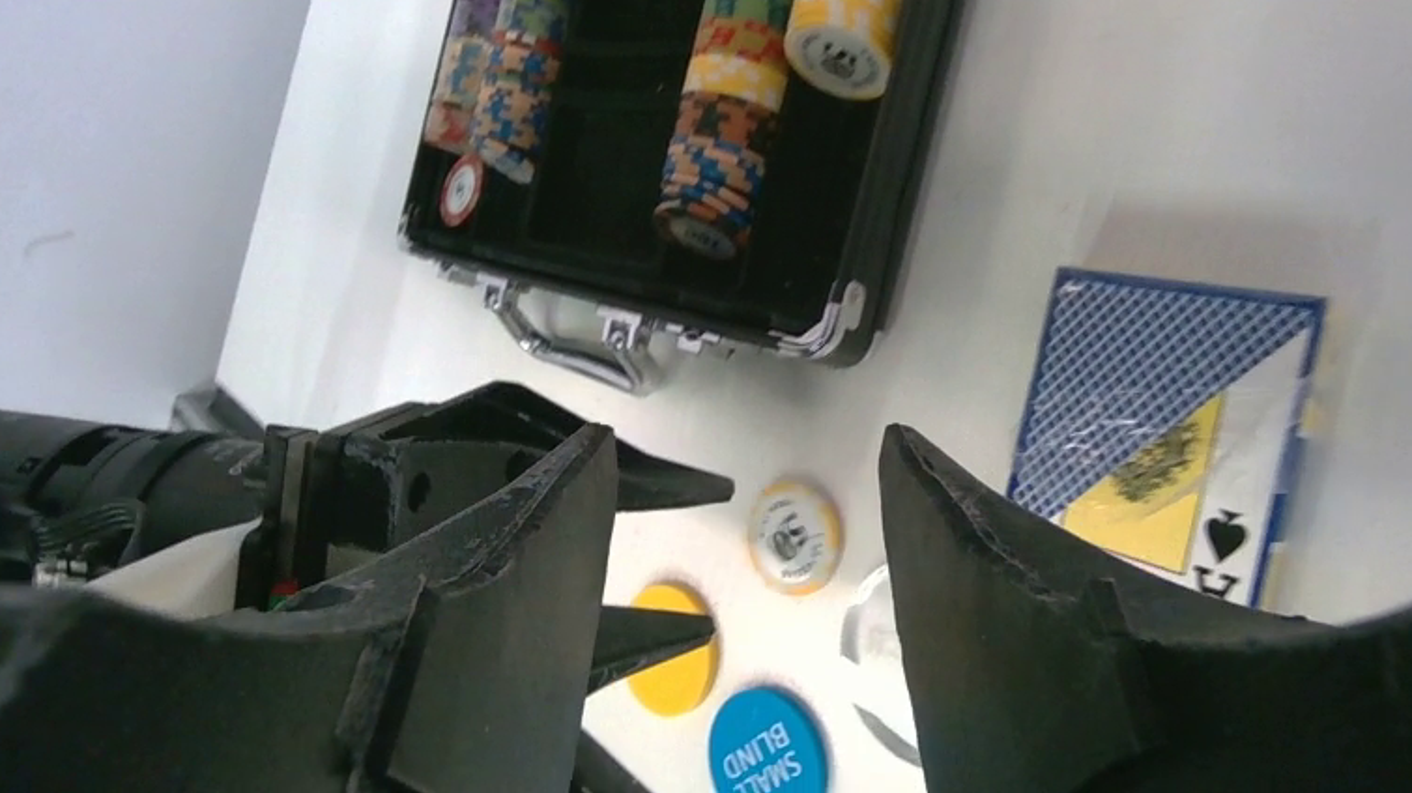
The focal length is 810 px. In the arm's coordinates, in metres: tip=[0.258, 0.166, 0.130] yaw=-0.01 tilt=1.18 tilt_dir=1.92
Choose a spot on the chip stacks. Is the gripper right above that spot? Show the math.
Chip stacks: at (734, 85)
Spot straight below the gripper: (1018, 452)
Offset right in the picture ≈ -0.079 m
Offset up in the picture ≈ 0.128 m
Picture right, in the arm's axes = (cos(yaw), sin(yaw)) = (cos(-0.01), sin(-0.01)) = (1.000, -0.010)
Picture up, in the arm's axes = (-sin(yaw), cos(yaw)) = (0.010, 1.000)
Move = offset right * picture right + offset up * picture up = -0.079 * (1.000, -0.010) + 0.128 * (0.010, 1.000) = (-0.078, 0.129) m
New position = tip + move = (0.258, 0.166) + (-0.078, 0.129) = (0.180, 0.295) m
Distance to move = sqrt((-0.078)^2 + 0.129^2) = 0.151 m
Lined up (within 0.02 m)? 0.151 >= 0.02, so no
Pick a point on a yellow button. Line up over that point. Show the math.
Yellow button: at (677, 683)
Spot straight below the gripper: (1018, 452)
Offset right in the picture ≈ -0.139 m
Offset up in the picture ≈ -0.087 m
Picture right, in the arm's axes = (cos(yaw), sin(yaw)) = (cos(-0.01), sin(-0.01)) = (1.000, -0.010)
Picture up, in the arm's axes = (-sin(yaw), cos(yaw)) = (0.010, 1.000)
Move = offset right * picture right + offset up * picture up = -0.139 * (1.000, -0.010) + (-0.087) * (0.010, 1.000) = (-0.140, -0.086) m
New position = tip + move = (0.258, 0.166) + (-0.140, -0.086) = (0.118, 0.080) m
Distance to move = sqrt((-0.140)^2 + (-0.086)^2) = 0.164 m
Already lined up (within 0.02 m)? 0.164 >= 0.02, so no
